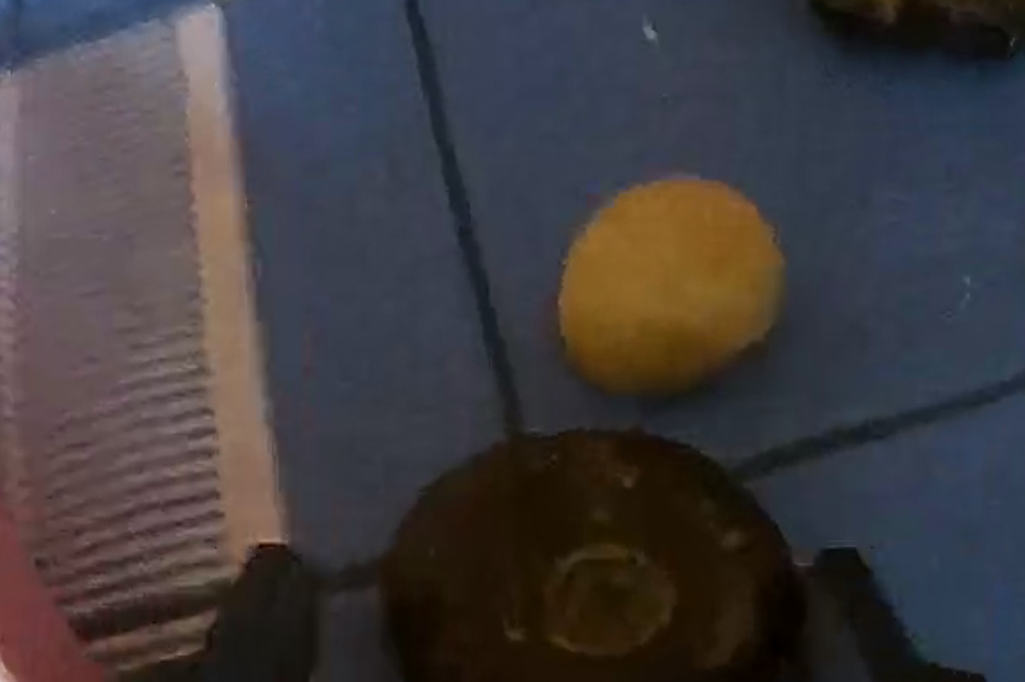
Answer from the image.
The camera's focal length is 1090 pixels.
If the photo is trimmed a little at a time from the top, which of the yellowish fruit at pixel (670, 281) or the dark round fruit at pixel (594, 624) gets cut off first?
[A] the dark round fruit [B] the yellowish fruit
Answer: [B]
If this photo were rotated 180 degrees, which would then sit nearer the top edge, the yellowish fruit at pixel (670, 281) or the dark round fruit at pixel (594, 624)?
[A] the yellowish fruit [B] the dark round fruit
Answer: [B]
